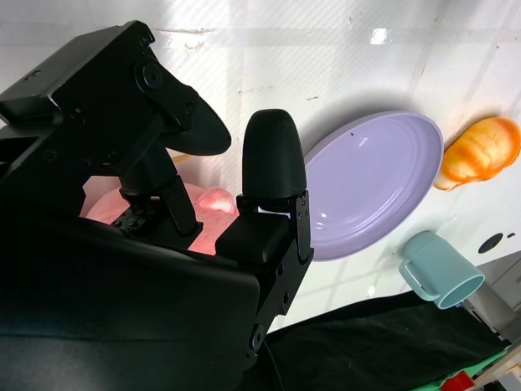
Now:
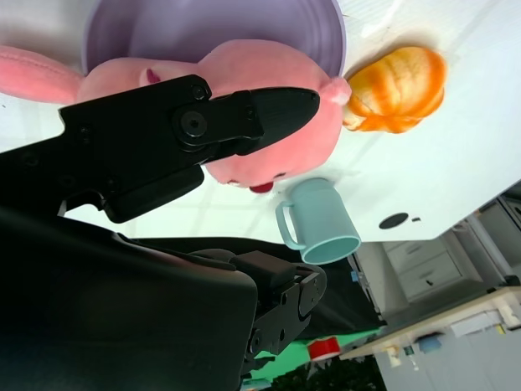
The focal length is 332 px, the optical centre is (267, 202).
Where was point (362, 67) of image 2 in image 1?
[448, 146]
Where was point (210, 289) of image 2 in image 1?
on the gripper
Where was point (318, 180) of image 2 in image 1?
[424, 233]
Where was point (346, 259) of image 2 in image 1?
hidden
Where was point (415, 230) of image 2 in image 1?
[512, 244]
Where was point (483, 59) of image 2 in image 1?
out of view
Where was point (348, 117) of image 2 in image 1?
[447, 184]
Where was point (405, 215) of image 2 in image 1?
[500, 235]
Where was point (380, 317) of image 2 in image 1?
[501, 337]
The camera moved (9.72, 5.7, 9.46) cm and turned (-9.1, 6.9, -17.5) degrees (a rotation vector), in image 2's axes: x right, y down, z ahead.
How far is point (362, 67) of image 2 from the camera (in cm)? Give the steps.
In image 1: (448, 146)
Lens distortion: small
Corrected for the turn = (448, 146) rotated by (9.1, -6.9, 17.5) degrees = (419, 146)
Disparity in y = 146 - 67 = 79 px
Pixels from centre = 146 - 202 = -56 px
Depth = (focal length * move down - pixels from centre * move ahead) / disparity = (332 * 5.7 - (-56) * 9.46) / 79 = (1892.4 - (-529.76)) / 79 = 2422.16 / 79 = 30.7 cm
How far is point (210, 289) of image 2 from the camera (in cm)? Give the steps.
In image 1: it moves with the camera, so can't triangulate
Estimated depth ≈ 7.5 cm
